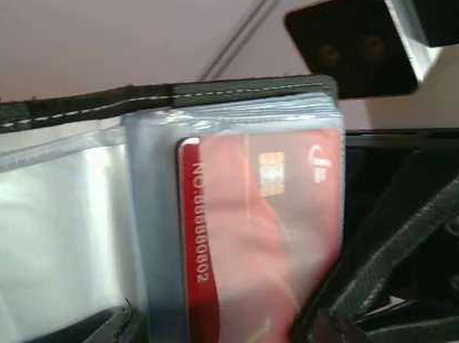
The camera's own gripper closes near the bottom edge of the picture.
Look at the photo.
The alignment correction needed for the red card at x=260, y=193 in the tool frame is 7 millimeters right and 22 millimeters up.
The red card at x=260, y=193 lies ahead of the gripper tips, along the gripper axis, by 24 millimeters.
